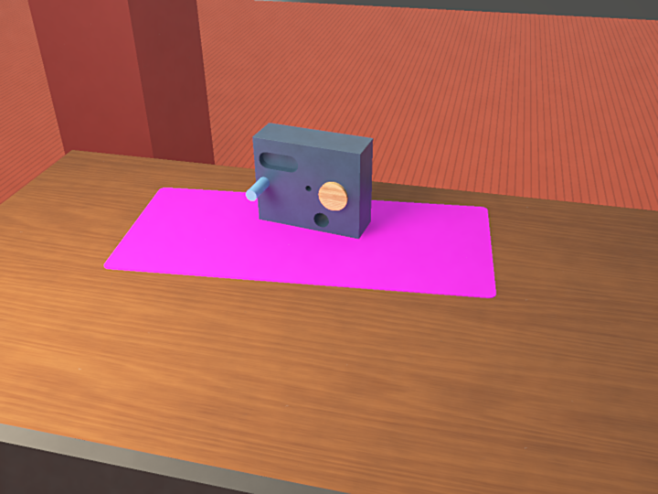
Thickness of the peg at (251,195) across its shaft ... 2.0 centimetres
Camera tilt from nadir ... 57°
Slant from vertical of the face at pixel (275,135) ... 89°
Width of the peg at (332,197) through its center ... 5.1 centimetres
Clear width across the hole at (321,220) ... 2.9 centimetres
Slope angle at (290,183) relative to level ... 90°
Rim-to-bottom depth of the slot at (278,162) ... 1.5 centimetres
